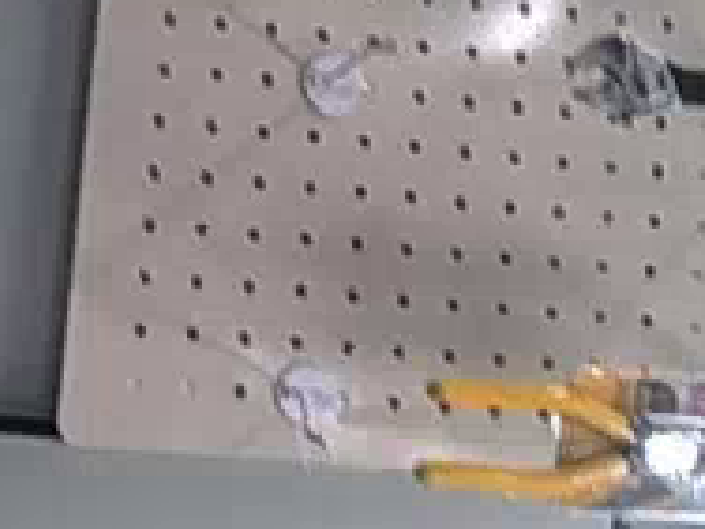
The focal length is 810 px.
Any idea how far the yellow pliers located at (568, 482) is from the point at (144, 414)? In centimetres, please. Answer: 21.6
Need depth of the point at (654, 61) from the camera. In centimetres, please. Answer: 40.7
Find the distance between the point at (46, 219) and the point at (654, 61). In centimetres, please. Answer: 32.7
